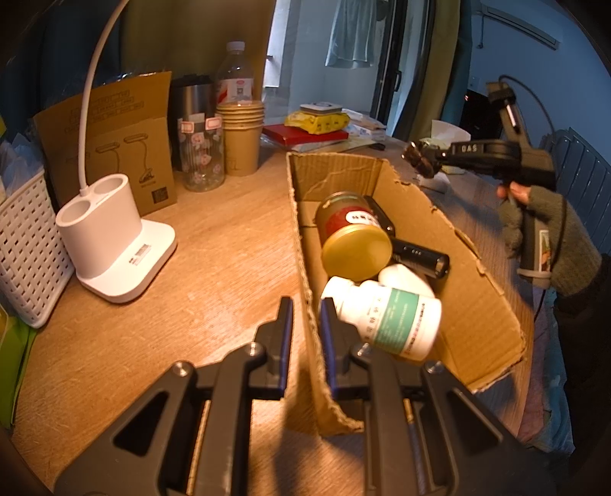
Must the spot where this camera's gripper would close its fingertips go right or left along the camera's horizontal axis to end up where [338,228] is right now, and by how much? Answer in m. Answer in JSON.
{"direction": "right", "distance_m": 0.026}

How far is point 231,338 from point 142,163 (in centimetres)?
22.3

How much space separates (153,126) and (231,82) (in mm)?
170

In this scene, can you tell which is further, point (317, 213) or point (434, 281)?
point (317, 213)

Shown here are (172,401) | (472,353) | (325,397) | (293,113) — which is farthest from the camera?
(293,113)

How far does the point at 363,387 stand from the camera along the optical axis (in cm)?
6.4

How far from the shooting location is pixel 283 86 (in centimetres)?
195.1

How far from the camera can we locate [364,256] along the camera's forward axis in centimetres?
16.9

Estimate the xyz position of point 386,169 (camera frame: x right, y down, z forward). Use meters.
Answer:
(0.099, -0.093, 0.261)

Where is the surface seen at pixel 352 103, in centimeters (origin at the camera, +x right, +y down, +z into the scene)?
(48.9, -144.8, 203.6)

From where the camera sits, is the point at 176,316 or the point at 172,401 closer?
the point at 172,401

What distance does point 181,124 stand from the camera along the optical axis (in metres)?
0.240

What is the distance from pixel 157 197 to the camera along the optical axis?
0.825 feet

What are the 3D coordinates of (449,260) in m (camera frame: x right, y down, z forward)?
(0.115, 0.011, 0.159)

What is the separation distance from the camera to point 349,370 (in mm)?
71

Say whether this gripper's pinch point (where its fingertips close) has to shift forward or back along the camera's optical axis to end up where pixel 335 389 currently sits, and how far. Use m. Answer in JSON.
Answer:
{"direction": "back", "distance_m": 0.066}

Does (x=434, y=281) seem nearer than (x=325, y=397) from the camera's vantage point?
No

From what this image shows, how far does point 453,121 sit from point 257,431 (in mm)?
1306

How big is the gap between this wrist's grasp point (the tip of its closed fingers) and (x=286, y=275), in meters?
0.075

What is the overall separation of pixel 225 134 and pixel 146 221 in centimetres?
16.9

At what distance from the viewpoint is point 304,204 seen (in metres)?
0.288

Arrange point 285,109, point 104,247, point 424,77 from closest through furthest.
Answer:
1. point 104,247
2. point 424,77
3. point 285,109

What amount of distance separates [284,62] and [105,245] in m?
2.416

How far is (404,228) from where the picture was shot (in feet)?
0.735

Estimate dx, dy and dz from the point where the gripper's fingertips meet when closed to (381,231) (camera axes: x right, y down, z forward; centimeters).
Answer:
(5.6, -4.5, 3.2)

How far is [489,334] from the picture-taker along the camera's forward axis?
110 millimetres

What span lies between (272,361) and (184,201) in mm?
274
